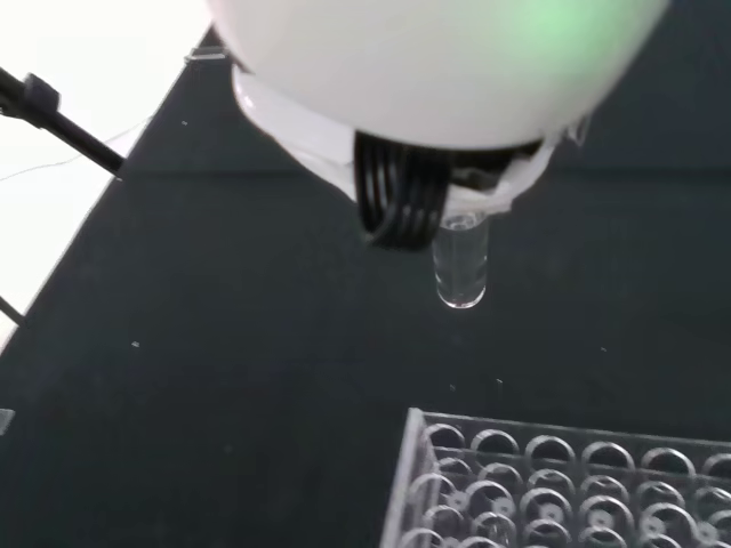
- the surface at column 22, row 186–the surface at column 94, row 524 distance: 153cm
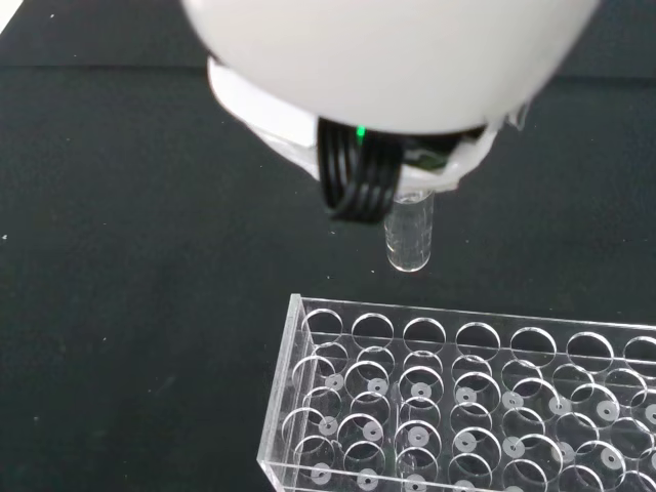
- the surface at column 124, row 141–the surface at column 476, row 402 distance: 32cm
